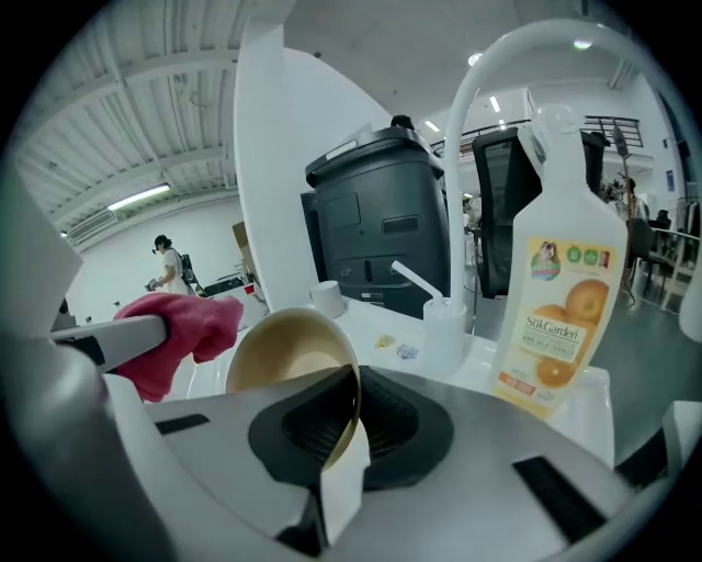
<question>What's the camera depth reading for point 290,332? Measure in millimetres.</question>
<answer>140 millimeters</answer>
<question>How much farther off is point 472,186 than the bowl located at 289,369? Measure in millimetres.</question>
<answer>3362 millimeters</answer>
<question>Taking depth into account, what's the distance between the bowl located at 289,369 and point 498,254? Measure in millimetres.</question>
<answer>783 millimeters</answer>
